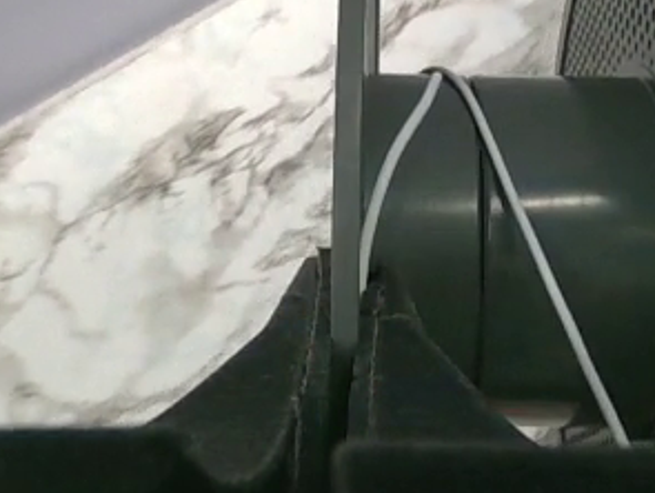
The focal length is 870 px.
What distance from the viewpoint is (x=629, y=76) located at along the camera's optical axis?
0.590ft

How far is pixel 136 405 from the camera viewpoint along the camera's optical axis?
49.7cm

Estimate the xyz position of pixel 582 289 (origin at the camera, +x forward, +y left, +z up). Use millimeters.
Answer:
(158, -47, -8)

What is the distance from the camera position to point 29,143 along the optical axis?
0.558 meters

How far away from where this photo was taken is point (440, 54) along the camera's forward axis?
52.1 centimetres

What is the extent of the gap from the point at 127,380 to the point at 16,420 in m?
0.067

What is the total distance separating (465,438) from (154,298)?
1.474ft

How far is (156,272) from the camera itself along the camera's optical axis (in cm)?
51.7

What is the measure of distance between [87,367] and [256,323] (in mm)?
99

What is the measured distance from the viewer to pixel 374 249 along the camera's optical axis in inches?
6.09

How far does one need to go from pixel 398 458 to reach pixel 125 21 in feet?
1.811

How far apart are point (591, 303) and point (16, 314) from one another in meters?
0.435

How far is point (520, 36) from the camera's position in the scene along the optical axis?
1.687 ft

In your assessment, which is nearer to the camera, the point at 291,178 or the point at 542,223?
the point at 542,223

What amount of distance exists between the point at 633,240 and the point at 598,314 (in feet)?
0.049

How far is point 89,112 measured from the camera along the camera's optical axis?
557 millimetres

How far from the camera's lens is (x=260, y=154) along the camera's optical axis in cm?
52.6

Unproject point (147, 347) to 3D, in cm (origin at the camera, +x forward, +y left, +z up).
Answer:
(50.6, 10.0, -5.6)

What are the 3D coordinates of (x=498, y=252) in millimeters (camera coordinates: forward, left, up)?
(157, -31, -1)
